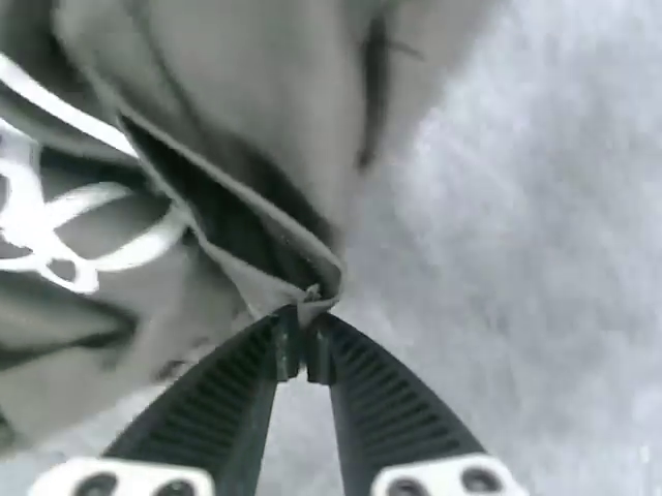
* **the spot at (65, 56) camera depth:** 0.130 m.
* **depth at the spot at (476, 88):** 0.157 m.
* **the spot at (636, 444) range from camera:** 0.215 m.
